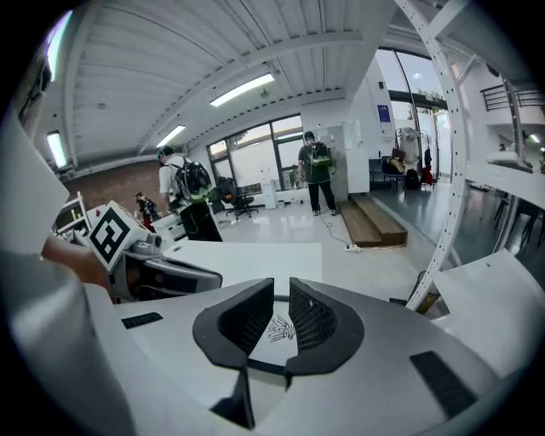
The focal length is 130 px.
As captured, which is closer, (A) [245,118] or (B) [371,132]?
(B) [371,132]

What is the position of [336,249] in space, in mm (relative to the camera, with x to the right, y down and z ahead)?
(822, 426, 1602)

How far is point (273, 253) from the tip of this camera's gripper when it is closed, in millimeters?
349

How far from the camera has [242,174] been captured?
4516 millimetres

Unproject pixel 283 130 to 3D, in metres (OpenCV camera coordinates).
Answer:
(0.266, -2.630, 3.484)

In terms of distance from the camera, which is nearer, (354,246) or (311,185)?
(354,246)

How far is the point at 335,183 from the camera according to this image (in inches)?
115.69

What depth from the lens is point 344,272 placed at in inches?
48.37

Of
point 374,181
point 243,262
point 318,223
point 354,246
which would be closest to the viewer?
point 243,262

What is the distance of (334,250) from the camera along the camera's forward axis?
158.6cm

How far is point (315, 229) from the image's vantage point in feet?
7.242

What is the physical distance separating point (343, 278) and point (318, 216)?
5.422 feet

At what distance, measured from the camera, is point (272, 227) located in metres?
2.670

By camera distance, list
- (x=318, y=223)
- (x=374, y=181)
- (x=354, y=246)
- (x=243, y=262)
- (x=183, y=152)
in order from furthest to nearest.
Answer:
(x=183, y=152) > (x=374, y=181) > (x=318, y=223) > (x=354, y=246) > (x=243, y=262)

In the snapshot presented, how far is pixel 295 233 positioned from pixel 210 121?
165.40 inches

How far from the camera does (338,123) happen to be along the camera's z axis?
8.979 ft

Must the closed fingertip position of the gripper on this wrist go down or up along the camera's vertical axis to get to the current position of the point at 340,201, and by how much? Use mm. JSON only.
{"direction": "up", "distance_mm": 446}

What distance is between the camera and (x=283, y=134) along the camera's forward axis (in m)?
3.550

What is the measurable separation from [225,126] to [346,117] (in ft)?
12.419

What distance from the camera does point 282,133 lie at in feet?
11.592

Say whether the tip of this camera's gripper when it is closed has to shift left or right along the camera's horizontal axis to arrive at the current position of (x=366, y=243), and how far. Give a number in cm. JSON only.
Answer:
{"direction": "right", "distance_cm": 116.6}

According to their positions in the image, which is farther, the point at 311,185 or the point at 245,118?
the point at 245,118

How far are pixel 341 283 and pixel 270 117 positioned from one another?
14.327 ft

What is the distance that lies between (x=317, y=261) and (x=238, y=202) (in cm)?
358.4

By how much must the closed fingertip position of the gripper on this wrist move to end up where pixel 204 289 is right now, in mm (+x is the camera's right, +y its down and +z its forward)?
(-89, 45, 43)

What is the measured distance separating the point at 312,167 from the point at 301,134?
1.811 m

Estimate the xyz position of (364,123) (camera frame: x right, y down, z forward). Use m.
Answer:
(2.289, -2.431, 2.488)
